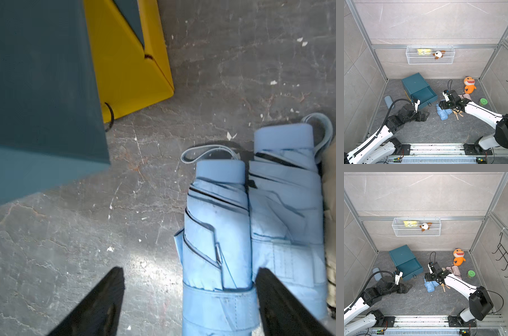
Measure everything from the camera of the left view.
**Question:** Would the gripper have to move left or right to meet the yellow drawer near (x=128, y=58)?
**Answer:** left

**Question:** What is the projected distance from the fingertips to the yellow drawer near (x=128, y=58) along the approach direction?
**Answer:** approx. 0.134 m

